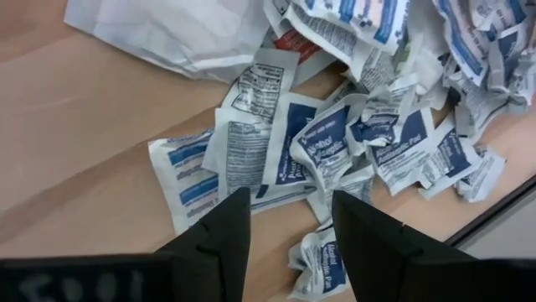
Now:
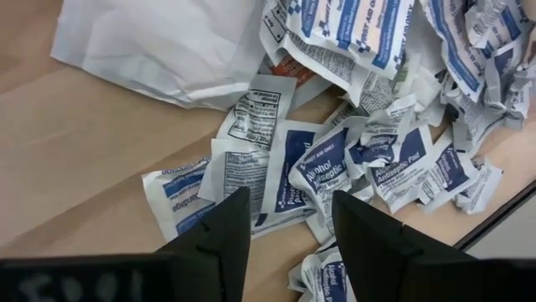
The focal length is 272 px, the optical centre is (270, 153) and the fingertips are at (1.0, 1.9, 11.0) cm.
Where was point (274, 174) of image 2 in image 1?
[276, 146]
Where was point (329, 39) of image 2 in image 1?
[332, 12]
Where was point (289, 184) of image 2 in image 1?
[290, 158]
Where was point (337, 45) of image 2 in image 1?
[339, 18]
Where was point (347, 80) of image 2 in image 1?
[348, 54]
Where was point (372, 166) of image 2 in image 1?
[372, 144]
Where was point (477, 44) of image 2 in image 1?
[481, 27]
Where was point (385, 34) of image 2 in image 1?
[387, 9]
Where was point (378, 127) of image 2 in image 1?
[379, 106]
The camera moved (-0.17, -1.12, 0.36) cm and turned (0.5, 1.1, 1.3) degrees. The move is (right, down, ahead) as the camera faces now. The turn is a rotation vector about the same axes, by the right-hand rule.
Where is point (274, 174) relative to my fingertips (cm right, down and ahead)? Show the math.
Same point in image 1: (276, 146)
Lens distortion: small
Corrected for the turn = (276, 146) rotated by (-0.5, -1.1, -1.3) degrees = (271, 148)
Disparity in y = 148 - 174 = -26 px
Pixels from centre = 148 - 153 = -5 px
Depth = (focal length × move down - pixels from centre × move ahead) / disparity = (272 × (-1.12) - (-5) × 0.36) / (-26) = (-304.64 - (-1.8)) / (-26) = -302.84 / (-26) = 11.6 cm
Right of the camera = (x - centre x) × depth / focal length = (274 - 270) × 11.6 / 272 = 0.2 cm
Down from the camera = (y - centre y) × depth / focal length = (174 - 153) × 11.6 / 272 = 0.9 cm
From the fingertips = (right, down, depth) - fingertips = (0.2, 0.9, 11.6) - (1.0, 1.9, 11.0) = (-0.8, -1.0, 0.6) cm
Between the fingers? maybe
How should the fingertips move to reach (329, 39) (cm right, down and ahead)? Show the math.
Same point in image 1: (332, 12)
Lens distortion: small
Corrected for the turn = (332, 12) rotated by (-0.5, -1.1, -1.3) degrees = (323, 14)
Disparity in y = 14 - 39 = -25 px
Pixels from centre = 14 - 153 = -139 px
Depth = (focal length × move down - pixels from centre × move ahead) / disparity = (272 × (-1.12) - (-139) × 0.36) / (-25) = (-304.64 - (-50.04)) / (-25) = -254.6 / (-25) = 10.2 cm
Right of the camera = (x - centre x) × depth / focal length = (329 - 270) × 10.2 / 272 = 2.2 cm
Down from the camera = (y - centre y) × depth / focal length = (39 - 153) × 10.2 / 272 = -4.3 cm
From the fingertips = (right, down, depth) - fingertips = (2.2, -4.3, 10.2) - (1.0, 1.9, 11.0) = (1.2, -6.2, -0.8) cm
Between the fingers? no
